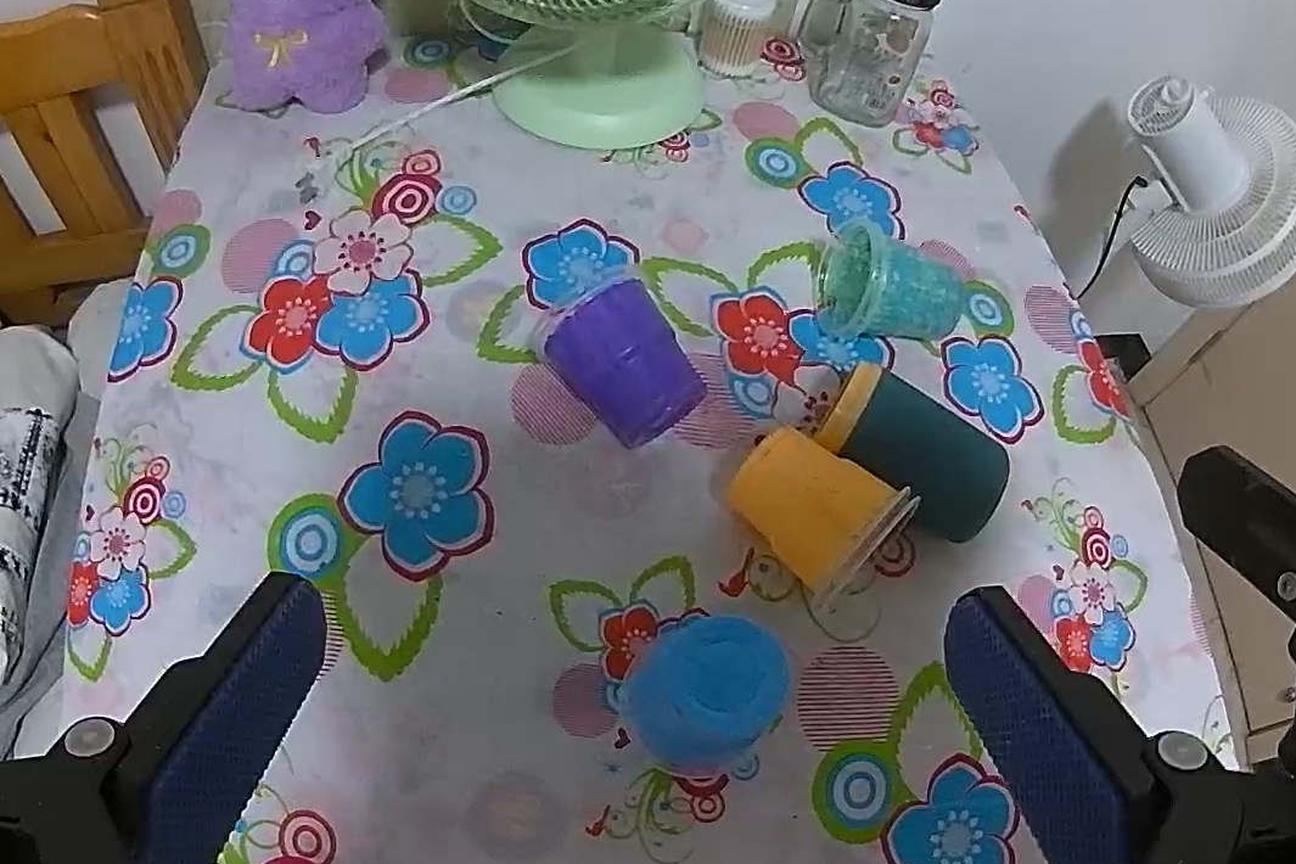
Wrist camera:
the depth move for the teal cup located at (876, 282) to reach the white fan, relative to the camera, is farther
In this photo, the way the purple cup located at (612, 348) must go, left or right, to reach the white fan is right.
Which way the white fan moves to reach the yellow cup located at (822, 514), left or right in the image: left.
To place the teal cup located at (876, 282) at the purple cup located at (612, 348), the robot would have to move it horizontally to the left in the image.
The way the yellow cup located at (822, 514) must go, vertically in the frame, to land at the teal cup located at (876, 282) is up.
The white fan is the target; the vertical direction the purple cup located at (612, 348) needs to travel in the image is up.
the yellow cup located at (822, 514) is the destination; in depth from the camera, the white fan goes closer
